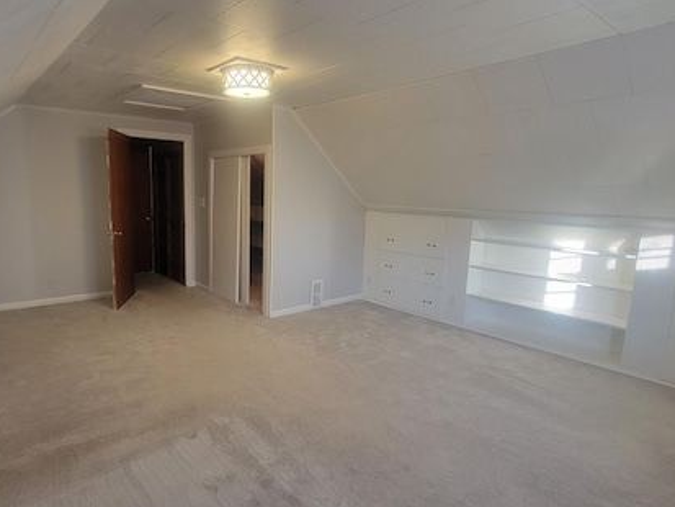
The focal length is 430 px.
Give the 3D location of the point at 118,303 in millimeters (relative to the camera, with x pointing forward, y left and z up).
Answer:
(4389, 2429, -551)

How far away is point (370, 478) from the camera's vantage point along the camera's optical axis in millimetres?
2115

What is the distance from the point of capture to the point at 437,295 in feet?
15.6

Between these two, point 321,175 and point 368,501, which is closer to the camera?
point 368,501

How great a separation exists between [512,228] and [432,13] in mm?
2780

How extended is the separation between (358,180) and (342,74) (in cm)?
186

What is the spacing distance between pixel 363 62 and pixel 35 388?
3057mm

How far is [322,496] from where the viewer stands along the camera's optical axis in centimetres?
195

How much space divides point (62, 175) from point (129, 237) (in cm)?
98

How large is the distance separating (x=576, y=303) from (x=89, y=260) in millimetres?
5073

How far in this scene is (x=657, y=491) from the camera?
2.28 m

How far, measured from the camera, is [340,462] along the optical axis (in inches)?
87.0

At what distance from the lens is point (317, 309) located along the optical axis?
15.9ft

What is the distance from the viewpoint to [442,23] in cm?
225

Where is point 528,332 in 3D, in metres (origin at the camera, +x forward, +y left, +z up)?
(4.39, -1.74, -0.75)

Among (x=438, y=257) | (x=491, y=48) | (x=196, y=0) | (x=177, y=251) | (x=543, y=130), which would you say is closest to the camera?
(x=196, y=0)

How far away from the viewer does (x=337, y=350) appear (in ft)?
12.1

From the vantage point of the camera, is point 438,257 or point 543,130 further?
point 438,257

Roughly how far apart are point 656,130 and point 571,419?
181cm

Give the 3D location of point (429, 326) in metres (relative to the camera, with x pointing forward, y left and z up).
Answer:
(4.56, -0.88, -0.74)

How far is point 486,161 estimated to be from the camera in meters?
3.77

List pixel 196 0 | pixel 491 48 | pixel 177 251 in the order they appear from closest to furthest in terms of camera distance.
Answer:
pixel 196 0 → pixel 491 48 → pixel 177 251
